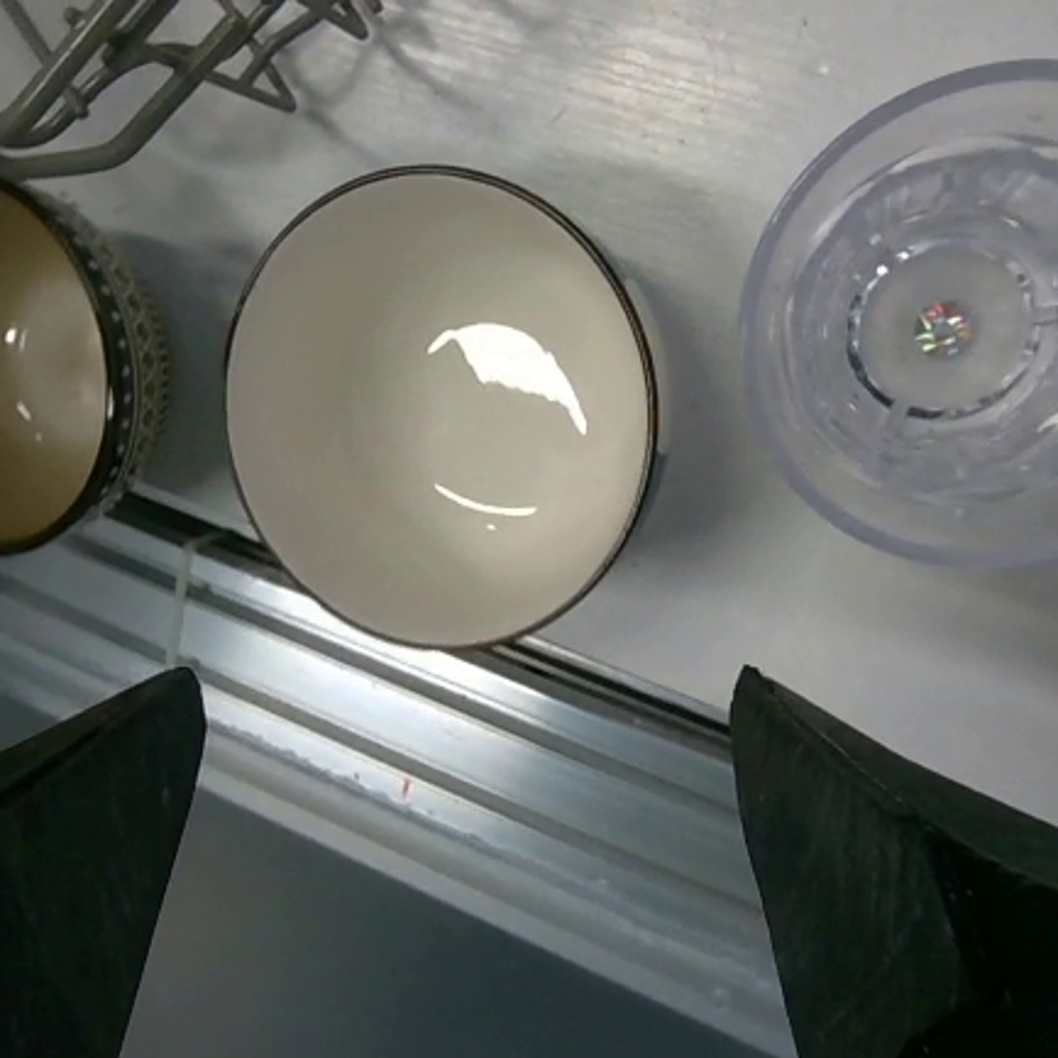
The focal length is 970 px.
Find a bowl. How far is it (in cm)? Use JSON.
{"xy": [441, 384], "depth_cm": 29.3}
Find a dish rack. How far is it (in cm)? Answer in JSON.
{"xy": [116, 37], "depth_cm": 20.3}
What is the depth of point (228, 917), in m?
0.371
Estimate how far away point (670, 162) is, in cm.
25.6
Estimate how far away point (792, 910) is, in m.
0.118
